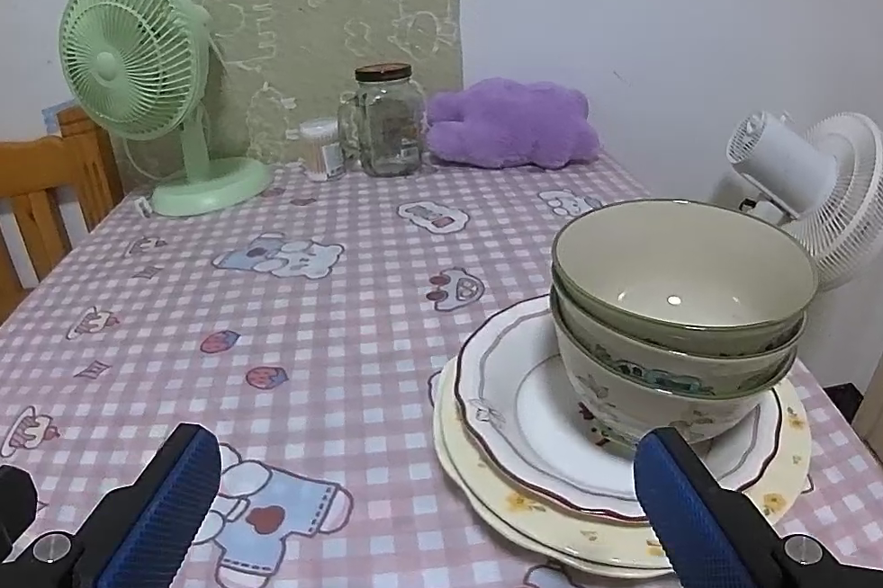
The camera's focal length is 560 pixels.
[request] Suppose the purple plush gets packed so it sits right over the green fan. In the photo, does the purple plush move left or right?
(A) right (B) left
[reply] B
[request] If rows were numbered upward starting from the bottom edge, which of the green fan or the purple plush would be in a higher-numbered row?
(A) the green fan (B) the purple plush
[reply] A
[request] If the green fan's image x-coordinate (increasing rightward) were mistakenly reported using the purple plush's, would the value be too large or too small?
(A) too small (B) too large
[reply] B
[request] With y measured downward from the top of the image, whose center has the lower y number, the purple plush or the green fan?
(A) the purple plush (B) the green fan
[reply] B
